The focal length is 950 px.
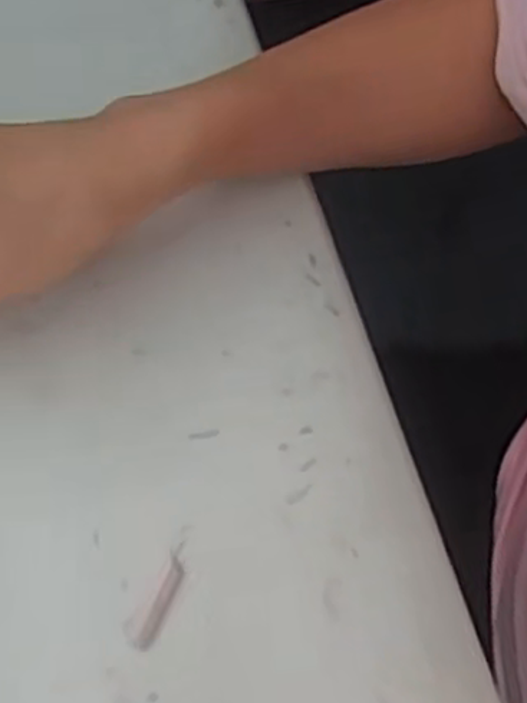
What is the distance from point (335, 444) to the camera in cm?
36.6

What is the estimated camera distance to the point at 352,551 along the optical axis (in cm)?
35.3

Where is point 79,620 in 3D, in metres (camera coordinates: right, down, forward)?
(-0.062, 0.088, 0.343)

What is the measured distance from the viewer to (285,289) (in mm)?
396

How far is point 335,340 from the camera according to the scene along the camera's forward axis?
1.256 feet

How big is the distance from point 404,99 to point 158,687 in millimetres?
236

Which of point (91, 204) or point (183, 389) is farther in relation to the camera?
point (183, 389)

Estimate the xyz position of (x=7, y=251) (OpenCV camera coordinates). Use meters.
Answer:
(-0.090, -0.035, 0.331)

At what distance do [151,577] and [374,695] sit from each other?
8.2 centimetres

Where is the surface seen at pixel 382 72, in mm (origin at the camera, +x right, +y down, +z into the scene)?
(49, -114, 376)

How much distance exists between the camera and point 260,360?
1.252ft

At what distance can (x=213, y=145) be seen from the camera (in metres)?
0.351

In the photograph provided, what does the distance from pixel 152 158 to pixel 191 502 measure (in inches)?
4.91

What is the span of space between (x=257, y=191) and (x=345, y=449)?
4.57 inches

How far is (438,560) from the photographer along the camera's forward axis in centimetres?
35.1

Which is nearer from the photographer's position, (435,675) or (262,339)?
(435,675)

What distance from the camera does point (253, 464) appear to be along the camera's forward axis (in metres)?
0.364

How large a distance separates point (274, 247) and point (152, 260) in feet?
0.170

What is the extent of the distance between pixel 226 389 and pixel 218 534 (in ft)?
0.175

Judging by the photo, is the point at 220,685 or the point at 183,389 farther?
the point at 183,389

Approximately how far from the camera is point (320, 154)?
0.397 meters
